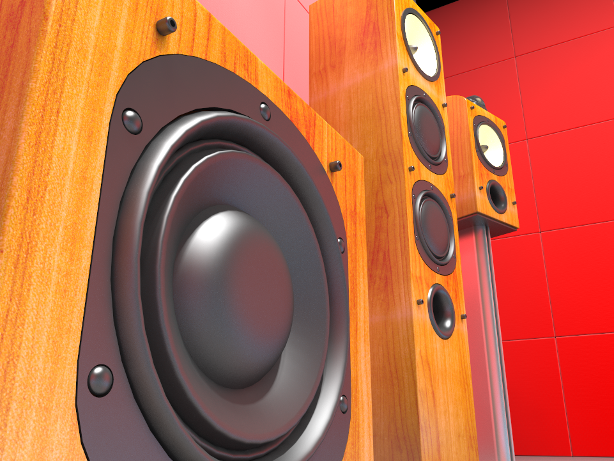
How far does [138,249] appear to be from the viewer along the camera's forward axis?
280mm

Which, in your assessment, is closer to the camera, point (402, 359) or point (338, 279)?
point (338, 279)

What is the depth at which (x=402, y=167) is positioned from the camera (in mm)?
1033

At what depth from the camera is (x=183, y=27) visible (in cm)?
36

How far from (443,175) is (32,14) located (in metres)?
0.97

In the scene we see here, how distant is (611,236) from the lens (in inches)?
99.8

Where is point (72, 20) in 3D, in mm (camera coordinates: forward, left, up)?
(281, 116, 103)

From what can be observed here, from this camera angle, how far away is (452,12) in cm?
333

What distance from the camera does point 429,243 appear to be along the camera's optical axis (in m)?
1.04

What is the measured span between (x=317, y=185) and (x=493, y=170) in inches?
48.9

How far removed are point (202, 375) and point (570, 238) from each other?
2621 millimetres

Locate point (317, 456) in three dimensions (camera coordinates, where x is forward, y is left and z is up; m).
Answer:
(0.41, -0.01, -0.16)

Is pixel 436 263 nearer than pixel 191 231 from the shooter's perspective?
No

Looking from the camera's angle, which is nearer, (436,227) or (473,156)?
(436,227)

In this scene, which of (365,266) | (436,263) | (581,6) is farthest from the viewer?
(581,6)

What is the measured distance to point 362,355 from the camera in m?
0.50

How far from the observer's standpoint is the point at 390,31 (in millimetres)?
1144

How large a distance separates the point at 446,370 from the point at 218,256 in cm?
74

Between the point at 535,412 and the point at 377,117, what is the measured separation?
6.31 ft

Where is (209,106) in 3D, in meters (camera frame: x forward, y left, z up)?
(0.37, 0.06, 0.08)

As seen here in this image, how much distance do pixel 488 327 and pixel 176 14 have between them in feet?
4.32

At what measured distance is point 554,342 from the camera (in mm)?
2526

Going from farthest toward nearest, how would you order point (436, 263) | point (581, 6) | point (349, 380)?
1. point (581, 6)
2. point (436, 263)
3. point (349, 380)
